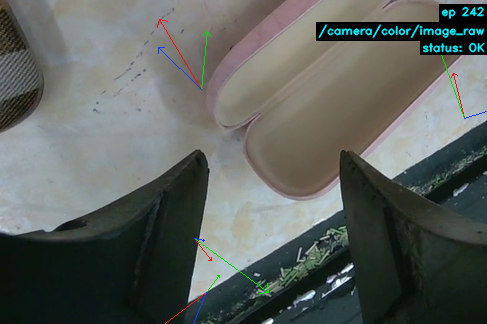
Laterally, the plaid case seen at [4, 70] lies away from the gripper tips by 107 millimeters left.
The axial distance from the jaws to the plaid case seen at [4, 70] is 19 millimeters.
